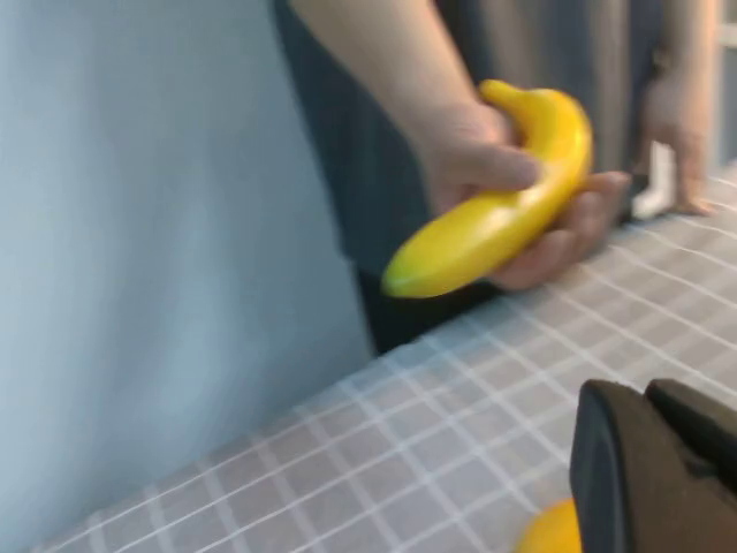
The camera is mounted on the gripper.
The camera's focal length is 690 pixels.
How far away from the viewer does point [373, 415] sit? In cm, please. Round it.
58 cm.
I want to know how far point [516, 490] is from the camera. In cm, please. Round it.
48 cm.
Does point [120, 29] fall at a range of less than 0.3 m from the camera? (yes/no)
No.
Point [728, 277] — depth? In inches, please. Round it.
24 in.
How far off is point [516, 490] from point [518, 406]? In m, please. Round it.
0.08 m.
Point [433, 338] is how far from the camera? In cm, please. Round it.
64 cm.
